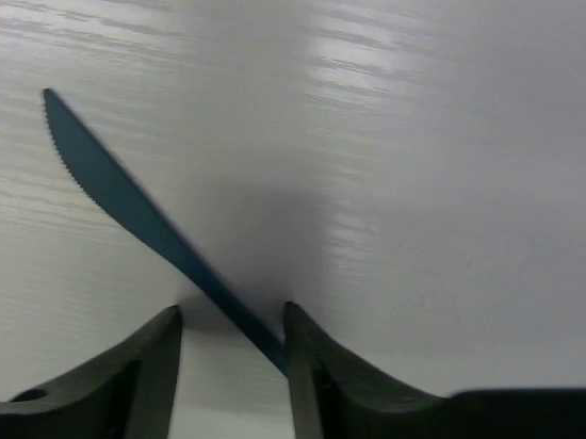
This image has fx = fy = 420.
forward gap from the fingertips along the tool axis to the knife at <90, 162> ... 0.03 m
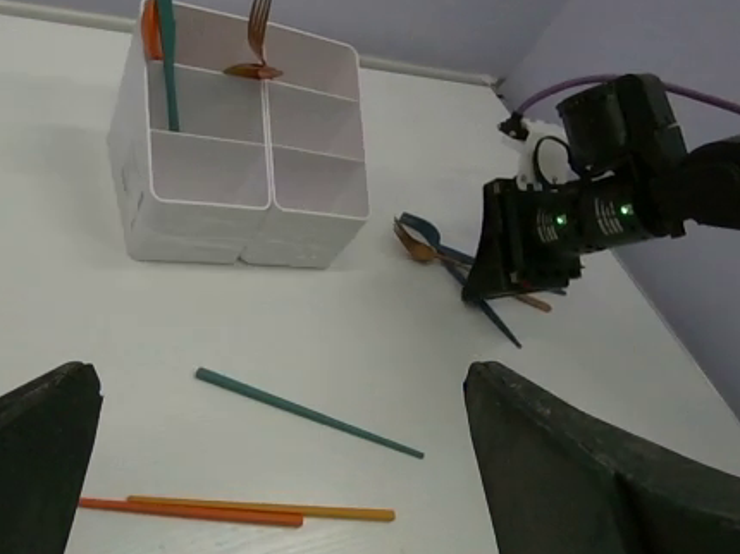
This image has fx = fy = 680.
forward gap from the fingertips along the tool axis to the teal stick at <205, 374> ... 0.18 m
